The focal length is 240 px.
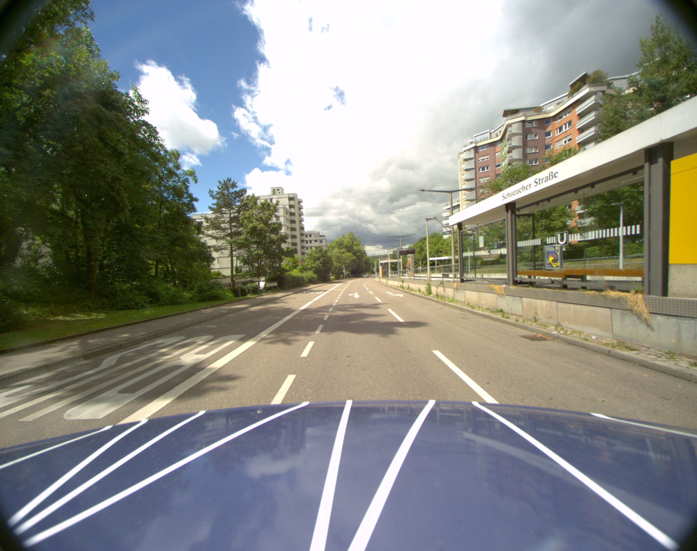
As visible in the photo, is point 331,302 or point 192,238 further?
point 192,238

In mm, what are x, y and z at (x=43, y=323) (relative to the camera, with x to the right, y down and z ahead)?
(-11611, 1712, 9289)

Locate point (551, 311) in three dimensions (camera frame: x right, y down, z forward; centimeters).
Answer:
(493, 82, 599)

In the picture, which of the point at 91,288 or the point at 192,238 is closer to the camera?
the point at 91,288

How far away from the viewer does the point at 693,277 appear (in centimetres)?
349

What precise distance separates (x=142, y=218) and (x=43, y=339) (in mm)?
8181

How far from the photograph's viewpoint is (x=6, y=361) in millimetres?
5130

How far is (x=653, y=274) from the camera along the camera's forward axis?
13.0ft

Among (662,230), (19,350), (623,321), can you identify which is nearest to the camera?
(662,230)

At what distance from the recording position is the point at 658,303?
3.94 m

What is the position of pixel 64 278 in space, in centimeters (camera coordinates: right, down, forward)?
(-1604, -1, 1377)

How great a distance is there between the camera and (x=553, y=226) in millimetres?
30510

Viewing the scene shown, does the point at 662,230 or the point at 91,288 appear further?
the point at 91,288

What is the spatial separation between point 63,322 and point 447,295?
1669cm

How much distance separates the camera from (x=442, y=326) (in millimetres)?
7410

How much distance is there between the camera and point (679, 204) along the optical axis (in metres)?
3.57

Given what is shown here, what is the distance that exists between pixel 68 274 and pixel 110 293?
421cm

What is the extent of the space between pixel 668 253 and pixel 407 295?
46.9 feet

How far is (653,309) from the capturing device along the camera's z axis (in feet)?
13.0

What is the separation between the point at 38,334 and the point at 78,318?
3.75m

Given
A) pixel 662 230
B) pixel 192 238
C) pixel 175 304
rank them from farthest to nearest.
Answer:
pixel 192 238 → pixel 175 304 → pixel 662 230

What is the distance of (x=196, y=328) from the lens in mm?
8498

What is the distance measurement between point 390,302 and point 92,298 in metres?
15.6
